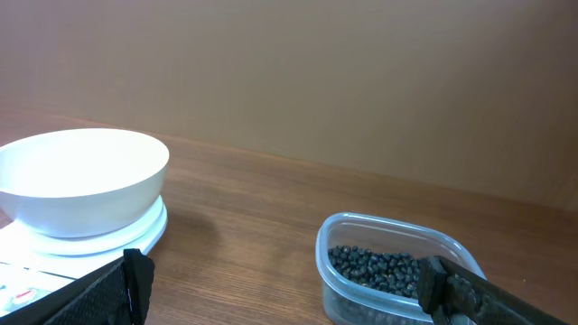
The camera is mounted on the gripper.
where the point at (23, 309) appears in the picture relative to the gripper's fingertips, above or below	Below.
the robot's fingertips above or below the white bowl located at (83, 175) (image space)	Below.
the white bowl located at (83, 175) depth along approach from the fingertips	26.3 centimeters.
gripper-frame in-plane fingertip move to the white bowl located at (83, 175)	Left by 26.6 centimeters, down by 10.2 centimeters.
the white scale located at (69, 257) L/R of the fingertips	Left.
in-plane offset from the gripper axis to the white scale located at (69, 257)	Left by 21.6 centimeters, down by 13.5 centimeters.
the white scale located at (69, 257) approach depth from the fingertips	14.9 centimeters.
